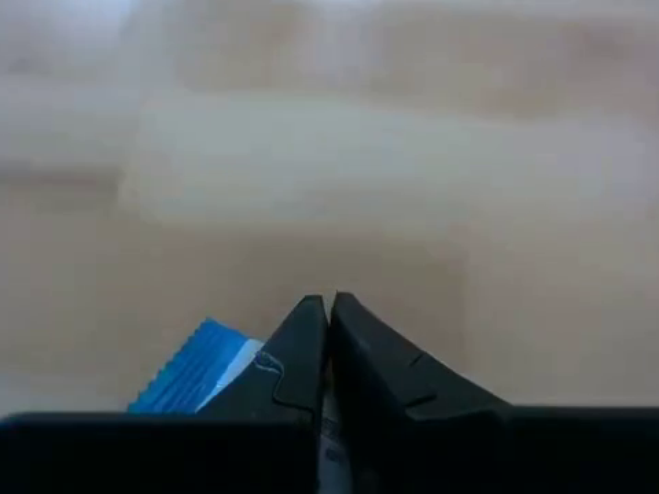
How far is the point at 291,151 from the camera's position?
0.473 feet

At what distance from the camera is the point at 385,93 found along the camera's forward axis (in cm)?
15.5

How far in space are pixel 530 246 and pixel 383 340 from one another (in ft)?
0.258

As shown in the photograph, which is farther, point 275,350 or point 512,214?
point 512,214

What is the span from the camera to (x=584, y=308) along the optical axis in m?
0.133

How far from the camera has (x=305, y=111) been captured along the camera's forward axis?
0.492 ft

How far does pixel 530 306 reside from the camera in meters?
0.132

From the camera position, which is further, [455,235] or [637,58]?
[637,58]

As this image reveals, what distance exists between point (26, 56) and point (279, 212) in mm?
96

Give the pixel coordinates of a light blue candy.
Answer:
(198, 371)

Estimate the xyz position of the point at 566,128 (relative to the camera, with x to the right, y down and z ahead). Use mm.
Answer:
(78, -40, 155)

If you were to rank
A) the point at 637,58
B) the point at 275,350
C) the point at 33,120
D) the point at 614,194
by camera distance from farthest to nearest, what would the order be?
the point at 637,58 → the point at 614,194 → the point at 33,120 → the point at 275,350

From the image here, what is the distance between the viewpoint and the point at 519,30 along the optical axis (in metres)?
0.168

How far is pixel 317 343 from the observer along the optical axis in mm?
78

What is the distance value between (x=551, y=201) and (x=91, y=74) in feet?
0.484

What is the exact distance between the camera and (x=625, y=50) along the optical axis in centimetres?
16.8

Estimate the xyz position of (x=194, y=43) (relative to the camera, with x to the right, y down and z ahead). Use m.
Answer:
(-0.049, -0.074, 0.156)

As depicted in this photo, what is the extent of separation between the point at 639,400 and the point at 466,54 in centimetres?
12.1
